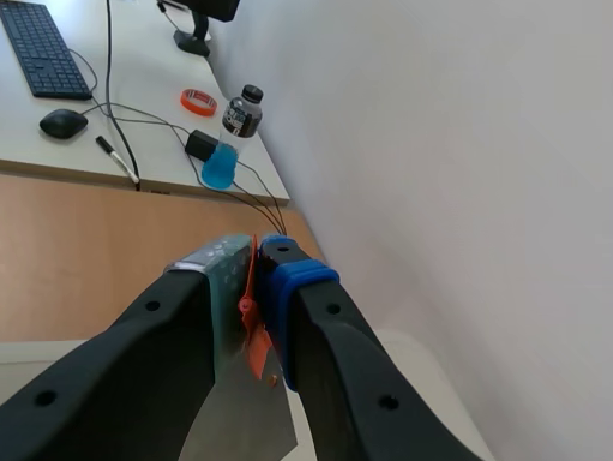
Q: Find the distance between the spot at pixel (419, 137) and the camera.
A: 800mm
Q: Who's closer to the camera, the spot at pixel (383, 43) or the spot at pixel (592, 207)?
A: the spot at pixel (592, 207)
Q: What distance separates the spot at pixel (372, 352) from the spot at pixel (592, 207)?
A: 593mm
Q: Tell me the distance between the camera and the spot at pixel (119, 231).
A: 794mm
Q: I'd like the distance from the camera to the spot at pixel (372, 352).
A: 75mm
Q: Estimate depth: the spot at pixel (589, 401).
A: 550mm
